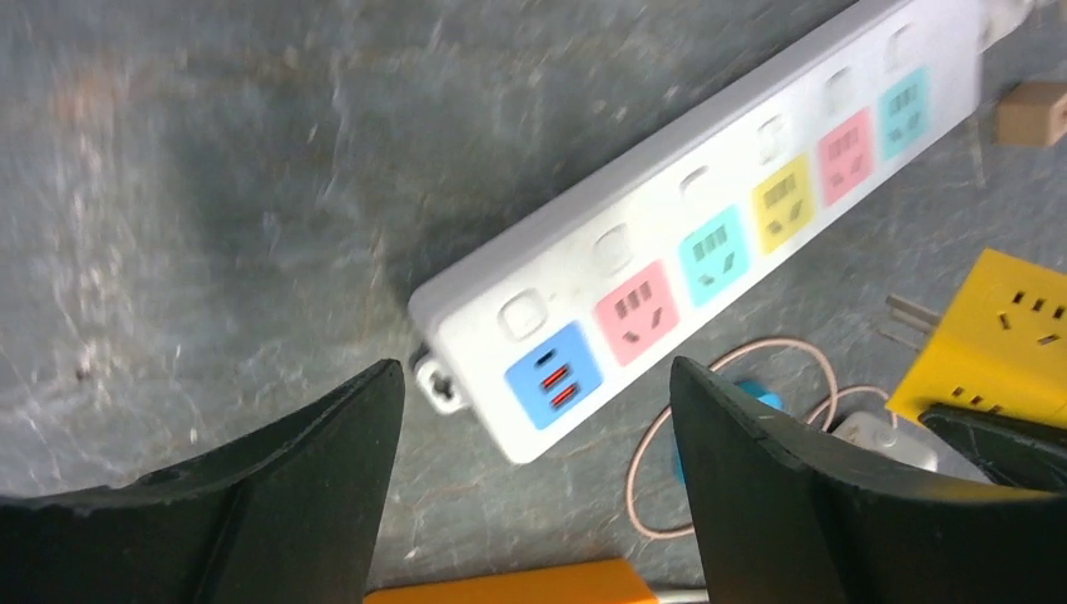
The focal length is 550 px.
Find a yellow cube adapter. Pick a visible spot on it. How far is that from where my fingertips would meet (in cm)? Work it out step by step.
Where the fingertips would meet: pixel (535, 372), depth: about 14.9 cm
Yellow cube adapter: pixel (990, 364), depth: about 19.3 cm
Ahead = object depth - fingertip depth = 19.3 - 14.9 = 4.4 cm
Right of the fingertips: about 16.3 cm
Down from the fingertips: about 0.3 cm
Straight-line distance = sqrt(ahead^2 + right^2 + down^2) = sqrt(4.4^2 + 16.3^2 + 0.3^2) = 16.9 cm
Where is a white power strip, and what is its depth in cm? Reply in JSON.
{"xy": [550, 317], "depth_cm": 19.5}
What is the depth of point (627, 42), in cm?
20.7
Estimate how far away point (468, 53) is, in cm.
18.1
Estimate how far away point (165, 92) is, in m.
0.146
